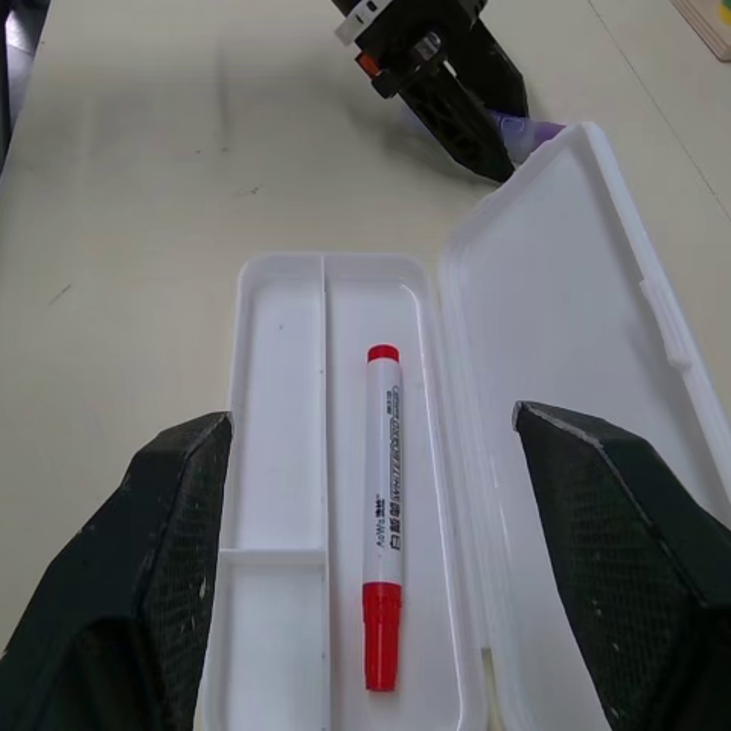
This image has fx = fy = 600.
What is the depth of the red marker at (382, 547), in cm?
22.4
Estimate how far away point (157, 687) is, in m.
0.064
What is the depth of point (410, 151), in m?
0.331
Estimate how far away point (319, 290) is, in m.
0.281
